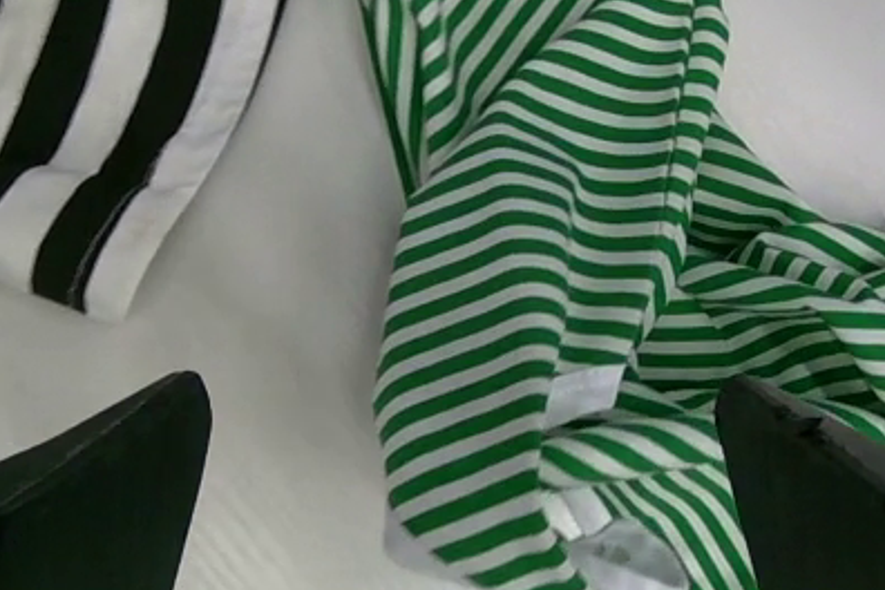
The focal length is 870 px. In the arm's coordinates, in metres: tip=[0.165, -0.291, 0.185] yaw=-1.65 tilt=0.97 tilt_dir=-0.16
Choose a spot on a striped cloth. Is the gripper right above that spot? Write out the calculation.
Striped cloth: at (604, 260)
Where the gripper would land: (433, 396)
Offset right in the picture ≈ 0.054 m
Offset up in the picture ≈ 0.041 m
Picture right, in the arm's axes = (cos(yaw), sin(yaw)) = (cos(-1.65), sin(-1.65)) = (-0.079, -0.997)
Picture up, in the arm's axes = (-sin(yaw), cos(yaw)) = (0.997, -0.079)
Move = offset right × picture right + offset up × picture up = 0.054 × (-0.079, -0.997) + 0.041 × (0.997, -0.079) = (0.037, -0.057) m
New position = tip + move = (0.165, -0.291) + (0.037, -0.057) = (0.202, -0.348) m
Distance to move = √(0.037² + (-0.057)²) = 0.068 m
Lined up (within 0.02 m)? 0.068 ≥ 0.02, so no
